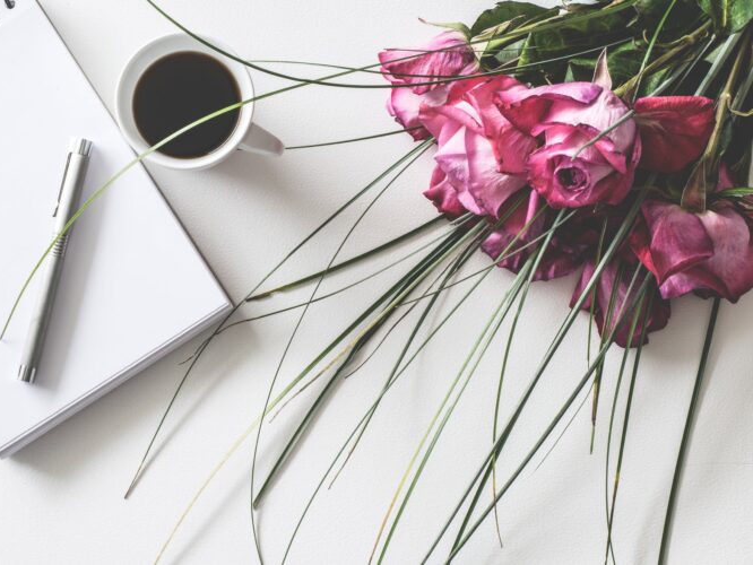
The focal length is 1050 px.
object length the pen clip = 3.8 cm
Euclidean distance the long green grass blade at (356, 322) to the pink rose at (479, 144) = 13.9 cm
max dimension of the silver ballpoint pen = 14.3 cm
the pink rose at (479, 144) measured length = 6.7 cm
